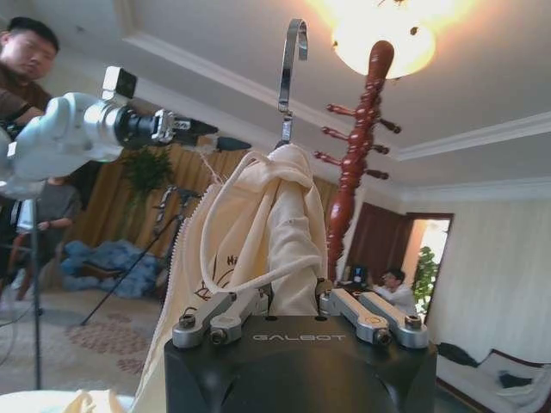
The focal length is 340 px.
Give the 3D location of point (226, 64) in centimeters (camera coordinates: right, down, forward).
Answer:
(-47.6, -152.1, 351.9)

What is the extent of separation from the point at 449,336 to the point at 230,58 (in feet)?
13.273

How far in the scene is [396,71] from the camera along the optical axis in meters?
2.015

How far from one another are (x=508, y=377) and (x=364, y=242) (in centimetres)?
248.5

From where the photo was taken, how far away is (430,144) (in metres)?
3.891

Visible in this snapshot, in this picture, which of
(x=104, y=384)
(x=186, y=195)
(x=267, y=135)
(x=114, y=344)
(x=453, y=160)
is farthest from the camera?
(x=267, y=135)

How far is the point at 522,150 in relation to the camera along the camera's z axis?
10.202 ft

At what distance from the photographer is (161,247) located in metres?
4.169

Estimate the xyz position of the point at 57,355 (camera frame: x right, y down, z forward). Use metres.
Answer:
(-1.300, 0.890, 2.013)

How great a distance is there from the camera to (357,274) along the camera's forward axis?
3871 millimetres

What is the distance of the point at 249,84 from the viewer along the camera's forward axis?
12.347ft

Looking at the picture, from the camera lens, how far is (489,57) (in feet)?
7.440

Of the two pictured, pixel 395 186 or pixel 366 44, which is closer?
pixel 366 44

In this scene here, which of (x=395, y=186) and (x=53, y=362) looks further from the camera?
(x=395, y=186)

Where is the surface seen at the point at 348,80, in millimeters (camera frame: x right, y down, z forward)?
(702, -1189, 3103)

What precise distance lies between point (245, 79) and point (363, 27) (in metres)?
2.187

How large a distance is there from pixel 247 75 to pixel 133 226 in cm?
247.5

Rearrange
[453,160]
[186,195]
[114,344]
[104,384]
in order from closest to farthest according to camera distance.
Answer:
[104,384]
[114,344]
[186,195]
[453,160]

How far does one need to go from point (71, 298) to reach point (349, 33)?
123.80 inches

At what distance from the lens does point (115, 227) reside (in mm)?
4482

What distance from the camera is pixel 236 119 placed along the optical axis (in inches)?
186.72

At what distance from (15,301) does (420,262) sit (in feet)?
15.897
